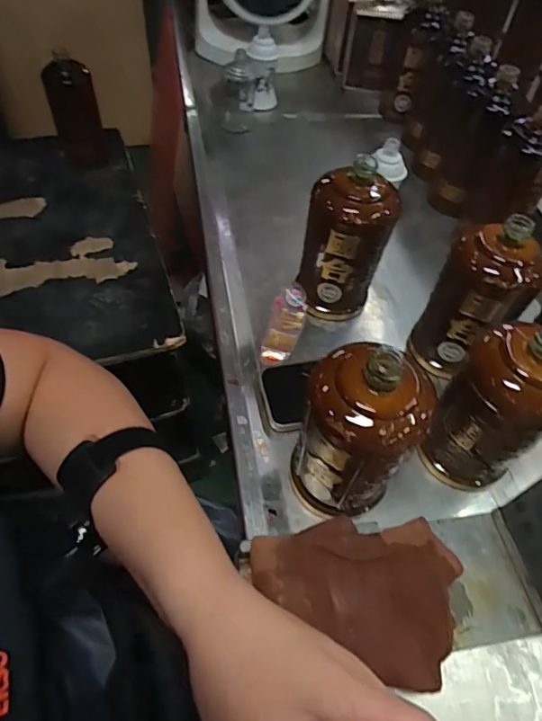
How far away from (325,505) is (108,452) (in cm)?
20.7

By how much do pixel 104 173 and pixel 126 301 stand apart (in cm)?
30.5

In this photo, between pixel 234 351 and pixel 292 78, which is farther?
pixel 292 78

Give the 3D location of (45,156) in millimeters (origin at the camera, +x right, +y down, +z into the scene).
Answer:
(-419, -379, 936)

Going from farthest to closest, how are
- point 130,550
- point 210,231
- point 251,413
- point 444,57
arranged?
1. point 444,57
2. point 210,231
3. point 251,413
4. point 130,550

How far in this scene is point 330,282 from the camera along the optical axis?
559 mm

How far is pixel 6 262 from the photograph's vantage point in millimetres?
786

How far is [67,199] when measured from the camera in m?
0.888

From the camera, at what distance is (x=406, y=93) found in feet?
2.721

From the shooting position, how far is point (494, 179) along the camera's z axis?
65.6 cm

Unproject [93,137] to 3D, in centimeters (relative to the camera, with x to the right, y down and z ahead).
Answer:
(-31.1, -39.1, 88.0)

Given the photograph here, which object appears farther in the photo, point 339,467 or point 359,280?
point 359,280

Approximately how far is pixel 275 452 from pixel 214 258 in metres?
0.267

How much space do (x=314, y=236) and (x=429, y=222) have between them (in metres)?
0.259

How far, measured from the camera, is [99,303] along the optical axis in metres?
0.746

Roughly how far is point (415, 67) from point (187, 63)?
16.72 inches

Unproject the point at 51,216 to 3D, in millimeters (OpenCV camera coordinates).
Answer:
(-378, -249, 868)

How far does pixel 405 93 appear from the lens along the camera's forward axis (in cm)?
83.2

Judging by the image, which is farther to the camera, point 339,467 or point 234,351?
point 234,351

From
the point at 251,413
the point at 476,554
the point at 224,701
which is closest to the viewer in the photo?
the point at 224,701

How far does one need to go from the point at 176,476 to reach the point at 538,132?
1.853ft

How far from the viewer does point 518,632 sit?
40.8 centimetres

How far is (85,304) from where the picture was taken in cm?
74.2
